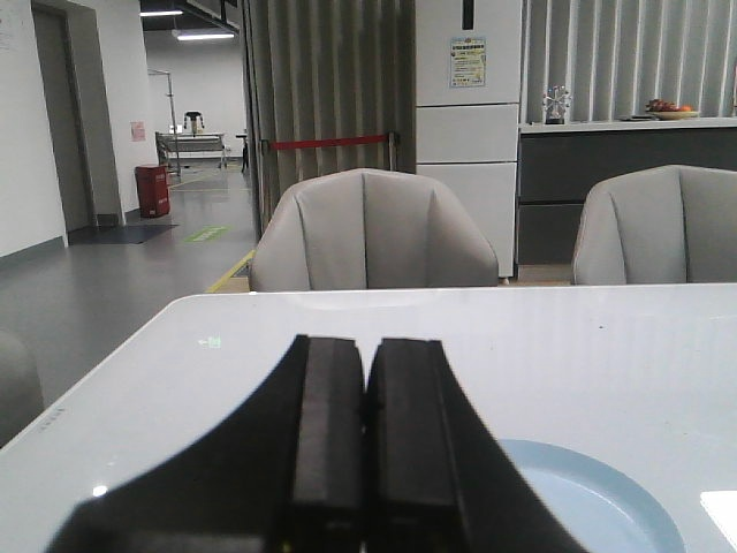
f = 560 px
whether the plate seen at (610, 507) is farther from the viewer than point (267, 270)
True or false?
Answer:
false
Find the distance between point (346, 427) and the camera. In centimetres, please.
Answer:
8.6 centimetres
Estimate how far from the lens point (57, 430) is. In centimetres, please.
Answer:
52.7 centimetres
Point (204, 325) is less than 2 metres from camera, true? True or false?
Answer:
true
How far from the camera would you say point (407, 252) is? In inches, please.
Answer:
46.5 inches
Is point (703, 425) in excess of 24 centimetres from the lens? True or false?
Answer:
true
